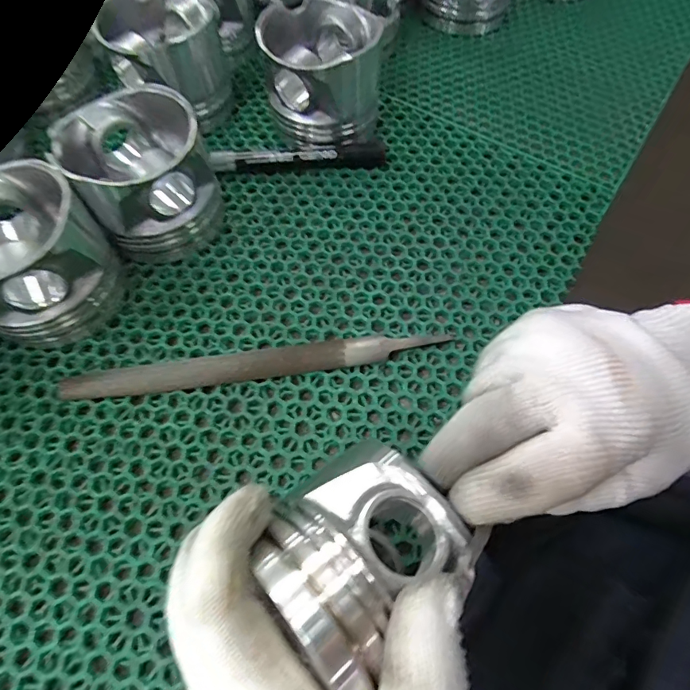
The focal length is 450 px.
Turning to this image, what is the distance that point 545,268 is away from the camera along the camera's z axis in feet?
1.039

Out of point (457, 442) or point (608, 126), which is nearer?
point (457, 442)

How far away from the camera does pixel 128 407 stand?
270 mm

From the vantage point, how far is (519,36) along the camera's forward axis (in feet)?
1.471

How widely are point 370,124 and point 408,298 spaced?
16.6 centimetres

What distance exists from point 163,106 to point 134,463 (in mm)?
236

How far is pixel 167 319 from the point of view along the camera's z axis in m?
0.298

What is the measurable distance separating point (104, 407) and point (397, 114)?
0.324 meters

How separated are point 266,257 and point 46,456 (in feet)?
0.600

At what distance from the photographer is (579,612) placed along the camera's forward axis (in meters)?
0.269

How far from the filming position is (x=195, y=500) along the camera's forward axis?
248 mm

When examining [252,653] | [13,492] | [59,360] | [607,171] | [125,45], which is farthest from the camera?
[607,171]

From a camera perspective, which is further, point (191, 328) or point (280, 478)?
point (191, 328)

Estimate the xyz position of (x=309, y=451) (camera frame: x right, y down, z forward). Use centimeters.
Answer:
(-2.1, 6.2, 26.0)

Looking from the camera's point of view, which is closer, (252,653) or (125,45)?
(252,653)

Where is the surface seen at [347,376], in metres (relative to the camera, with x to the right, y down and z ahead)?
(0.002, 0.020, 0.281)

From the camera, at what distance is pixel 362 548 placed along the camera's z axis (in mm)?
156

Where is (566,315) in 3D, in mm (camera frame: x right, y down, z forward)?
(93, -12, 189)

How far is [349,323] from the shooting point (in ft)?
0.978

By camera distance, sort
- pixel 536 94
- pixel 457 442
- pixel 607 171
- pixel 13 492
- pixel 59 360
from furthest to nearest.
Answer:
pixel 536 94 → pixel 607 171 → pixel 59 360 → pixel 13 492 → pixel 457 442

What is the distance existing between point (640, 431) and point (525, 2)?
506 mm

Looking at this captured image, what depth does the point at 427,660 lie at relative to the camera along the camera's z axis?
130mm

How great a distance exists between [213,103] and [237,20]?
0.078 m
